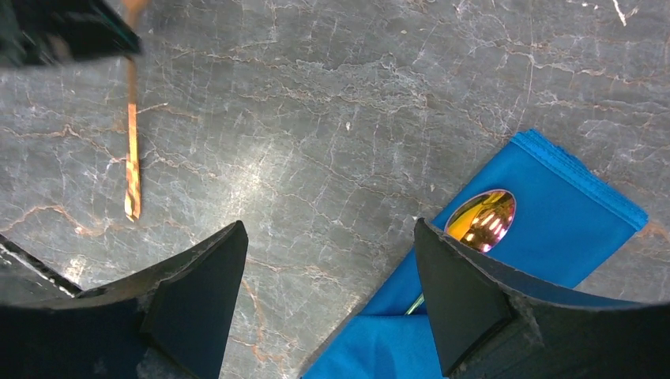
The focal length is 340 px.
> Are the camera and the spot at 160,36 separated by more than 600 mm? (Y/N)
N
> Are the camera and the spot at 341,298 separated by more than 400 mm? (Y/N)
N
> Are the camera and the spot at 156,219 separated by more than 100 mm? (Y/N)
Y
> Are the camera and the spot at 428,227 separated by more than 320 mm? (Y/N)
N
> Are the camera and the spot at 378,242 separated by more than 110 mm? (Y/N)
Y
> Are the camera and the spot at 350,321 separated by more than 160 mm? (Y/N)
Y
